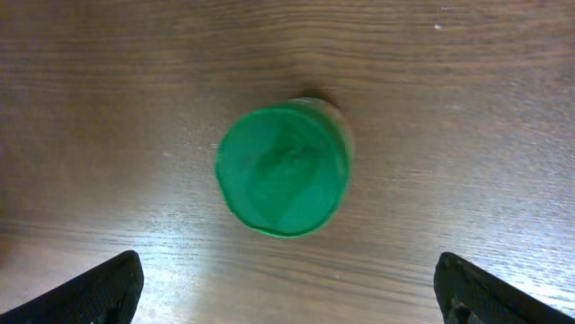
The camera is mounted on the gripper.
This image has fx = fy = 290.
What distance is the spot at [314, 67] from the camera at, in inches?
About 8 in.
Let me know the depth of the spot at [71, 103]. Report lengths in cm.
Roughly 27 cm.
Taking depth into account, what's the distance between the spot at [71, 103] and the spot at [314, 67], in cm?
I get 23 cm.
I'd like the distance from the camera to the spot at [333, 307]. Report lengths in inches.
It's about 10 in away.
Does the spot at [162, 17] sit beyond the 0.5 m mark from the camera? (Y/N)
N
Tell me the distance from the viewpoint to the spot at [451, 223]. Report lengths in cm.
21 cm, roughly.
